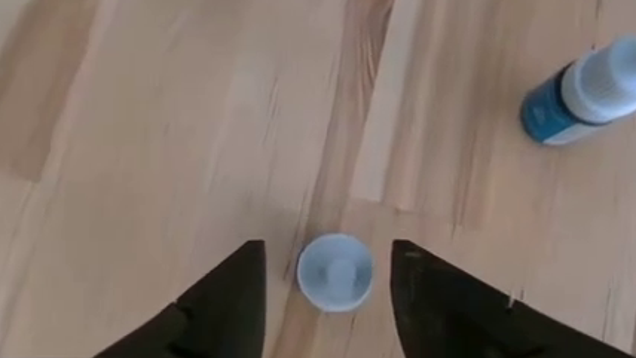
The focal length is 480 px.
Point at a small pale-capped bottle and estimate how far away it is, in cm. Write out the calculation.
Pixel: (335, 272)
Opposite edges: (331, 310), (337, 233)
Size in the image = sqrt((337 - 331)^2 + (310 - 233)^2) = 77 px
Actual size ≈ 1.7 cm
Depth = focal length * actual size / size in the image = 480 * 1.7 / 77 = 10.6 cm
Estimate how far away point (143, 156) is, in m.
0.150
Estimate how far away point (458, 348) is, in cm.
7.2
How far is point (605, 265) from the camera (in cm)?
13.9
